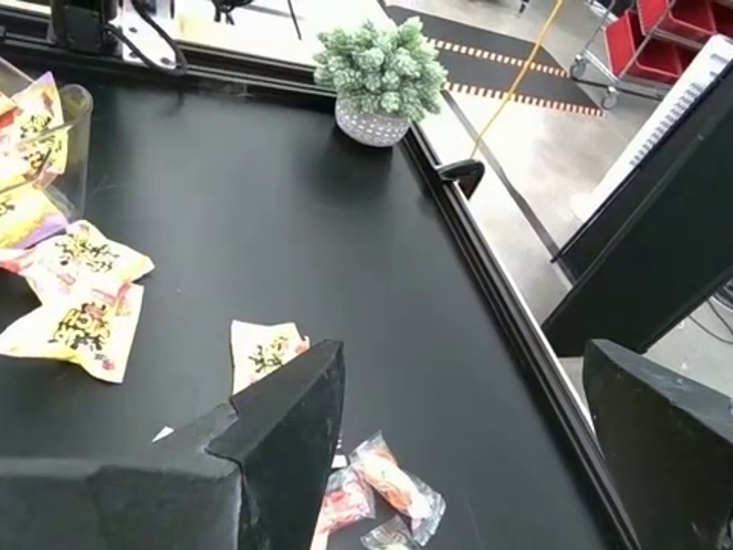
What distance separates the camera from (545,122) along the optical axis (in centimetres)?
305.8

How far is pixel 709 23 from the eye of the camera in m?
3.15

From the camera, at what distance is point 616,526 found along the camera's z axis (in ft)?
1.23

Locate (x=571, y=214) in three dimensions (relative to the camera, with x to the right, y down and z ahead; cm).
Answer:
(101.4, -29.8, 237.3)

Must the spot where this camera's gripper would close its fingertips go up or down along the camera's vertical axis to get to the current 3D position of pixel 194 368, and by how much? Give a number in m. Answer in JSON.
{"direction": "down", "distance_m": 0.047}

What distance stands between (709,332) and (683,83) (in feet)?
3.62

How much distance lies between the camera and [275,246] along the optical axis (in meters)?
0.47

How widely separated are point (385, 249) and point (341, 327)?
11.8 cm

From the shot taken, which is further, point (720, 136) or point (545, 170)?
point (545, 170)

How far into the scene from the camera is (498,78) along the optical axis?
3.24 meters

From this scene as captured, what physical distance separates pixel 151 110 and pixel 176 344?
0.973 ft

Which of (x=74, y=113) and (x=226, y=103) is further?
(x=226, y=103)

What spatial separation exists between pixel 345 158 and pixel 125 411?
14.89 inches

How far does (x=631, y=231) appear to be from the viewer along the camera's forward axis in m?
1.20

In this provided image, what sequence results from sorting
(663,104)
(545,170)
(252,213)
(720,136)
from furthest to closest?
(545,170)
(663,104)
(720,136)
(252,213)

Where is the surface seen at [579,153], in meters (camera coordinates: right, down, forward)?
(1.288, -0.734, 2.897)

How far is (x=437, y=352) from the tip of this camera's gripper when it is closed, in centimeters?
34.2

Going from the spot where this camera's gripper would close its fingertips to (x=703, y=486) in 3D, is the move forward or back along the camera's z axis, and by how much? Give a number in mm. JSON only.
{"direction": "back", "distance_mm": 44}

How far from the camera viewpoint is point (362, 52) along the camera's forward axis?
540 millimetres

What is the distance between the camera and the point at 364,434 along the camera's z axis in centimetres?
36.8

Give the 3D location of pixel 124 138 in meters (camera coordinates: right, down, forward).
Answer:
(-0.232, -0.132, 0.504)

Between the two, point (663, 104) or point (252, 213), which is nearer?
point (252, 213)

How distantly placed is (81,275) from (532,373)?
0.37 metres

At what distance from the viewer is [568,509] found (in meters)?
0.38

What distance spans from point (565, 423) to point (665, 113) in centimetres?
206.5

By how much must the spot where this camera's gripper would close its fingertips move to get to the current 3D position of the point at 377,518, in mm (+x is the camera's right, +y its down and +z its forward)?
(-14, 140, 218)

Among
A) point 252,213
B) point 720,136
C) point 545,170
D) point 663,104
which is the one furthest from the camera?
point 545,170
